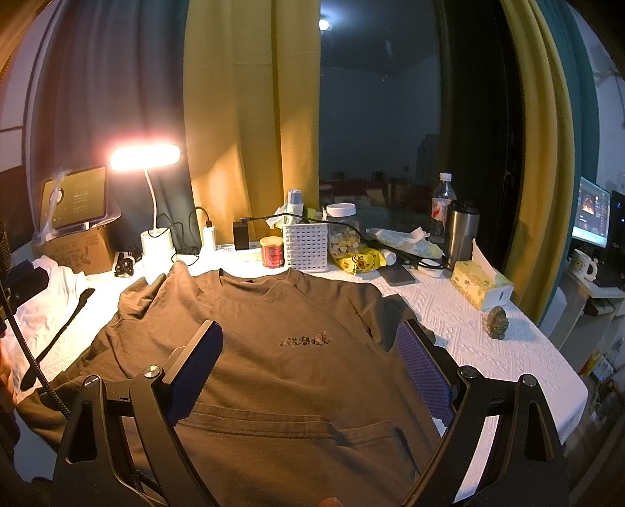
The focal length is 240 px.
Input: Roughly how far is the spot at pixel [277, 160] from the spot at pixel [396, 362] in the actual scene (meters)?
Output: 0.522 meters.
Input: Quick one: depth of the spot at pixel [181, 247] (meters)?
Output: 0.634 meters.
Input: Pick the nearer of the spot at pixel [325, 402] and the spot at pixel [396, 362].
Output: The spot at pixel [325, 402].
Input: Check: the spot at pixel [277, 160] nearer than 0.9 meters to camera? (yes/no)
Output: Yes.
